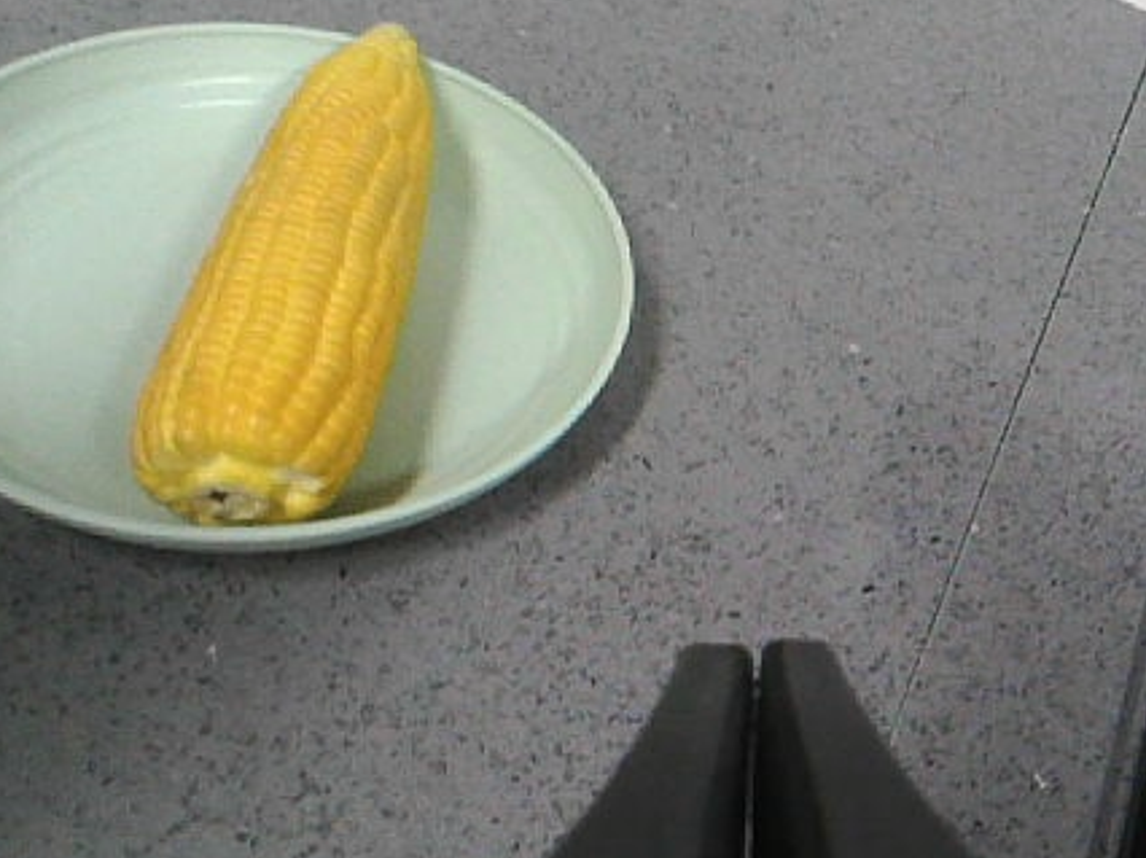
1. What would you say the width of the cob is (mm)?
Looks like 48 millimetres.
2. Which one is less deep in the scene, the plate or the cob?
The cob.
